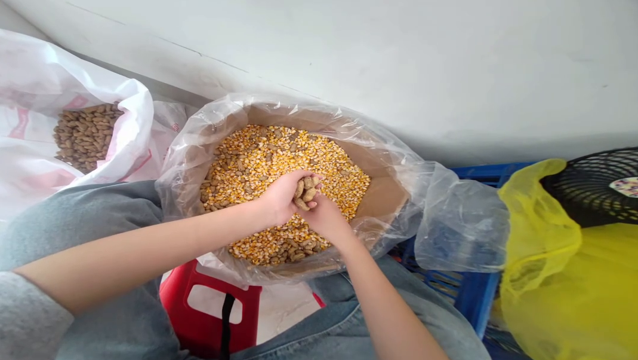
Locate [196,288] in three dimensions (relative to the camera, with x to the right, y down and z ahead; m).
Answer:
(-0.407, 0.497, 0.547)

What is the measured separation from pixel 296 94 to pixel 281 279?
496mm

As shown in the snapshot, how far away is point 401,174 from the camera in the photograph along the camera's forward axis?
1.524 feet

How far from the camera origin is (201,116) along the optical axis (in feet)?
0.97

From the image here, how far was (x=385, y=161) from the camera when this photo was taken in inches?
19.24

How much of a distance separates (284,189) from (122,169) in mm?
308

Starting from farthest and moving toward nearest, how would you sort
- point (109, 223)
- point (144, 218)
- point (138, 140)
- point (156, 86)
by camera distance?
point (156, 86), point (138, 140), point (144, 218), point (109, 223)

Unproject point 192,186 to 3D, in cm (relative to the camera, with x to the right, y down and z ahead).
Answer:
(-23.0, 1.5, 29.8)

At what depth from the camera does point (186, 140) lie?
0.27 meters

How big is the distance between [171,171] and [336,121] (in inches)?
14.20

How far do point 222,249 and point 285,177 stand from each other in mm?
257

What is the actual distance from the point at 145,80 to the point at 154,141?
0.25 meters

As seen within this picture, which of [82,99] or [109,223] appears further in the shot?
[82,99]

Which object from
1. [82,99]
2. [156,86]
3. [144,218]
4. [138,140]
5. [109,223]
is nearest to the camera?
[109,223]

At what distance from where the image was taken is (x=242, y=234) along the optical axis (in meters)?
0.18

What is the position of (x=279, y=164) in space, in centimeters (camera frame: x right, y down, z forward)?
(-9.6, -4.9, 45.1)

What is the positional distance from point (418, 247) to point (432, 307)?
4.37 inches

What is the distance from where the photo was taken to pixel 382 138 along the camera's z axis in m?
0.45

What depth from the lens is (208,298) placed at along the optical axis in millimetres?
530

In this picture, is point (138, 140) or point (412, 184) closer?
point (138, 140)

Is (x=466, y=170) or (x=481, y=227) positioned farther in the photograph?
(x=466, y=170)

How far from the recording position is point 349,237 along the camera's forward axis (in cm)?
27.3

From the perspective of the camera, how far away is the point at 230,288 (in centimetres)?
49.4
